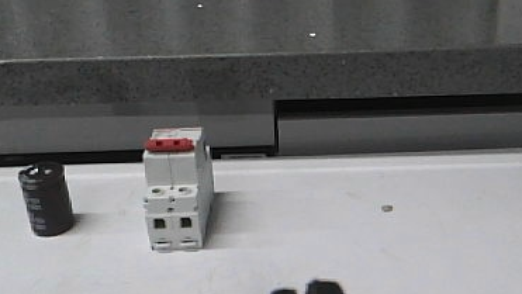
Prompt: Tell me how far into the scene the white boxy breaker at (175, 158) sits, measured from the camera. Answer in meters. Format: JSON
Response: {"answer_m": 0.458}

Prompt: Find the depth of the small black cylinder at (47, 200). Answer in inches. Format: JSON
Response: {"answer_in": 19.0}

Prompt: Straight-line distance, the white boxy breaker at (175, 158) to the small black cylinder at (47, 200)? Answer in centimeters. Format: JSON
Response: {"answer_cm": 10.1}

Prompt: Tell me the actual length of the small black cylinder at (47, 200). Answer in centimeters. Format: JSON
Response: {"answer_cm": 5.2}

